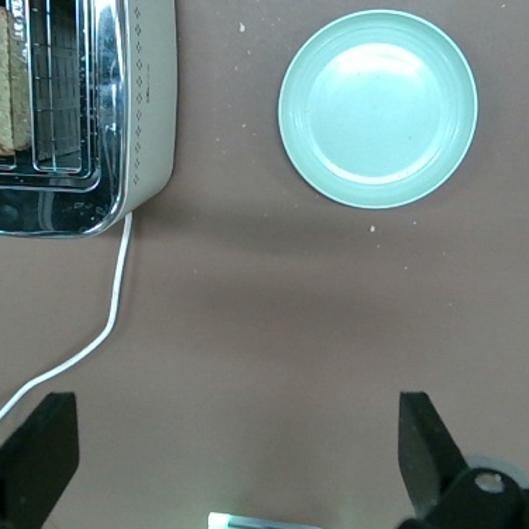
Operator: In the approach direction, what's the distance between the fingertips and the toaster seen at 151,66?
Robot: 31.5cm
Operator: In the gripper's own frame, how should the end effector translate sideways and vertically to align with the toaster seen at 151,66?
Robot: left 9.6cm; up 14.7cm
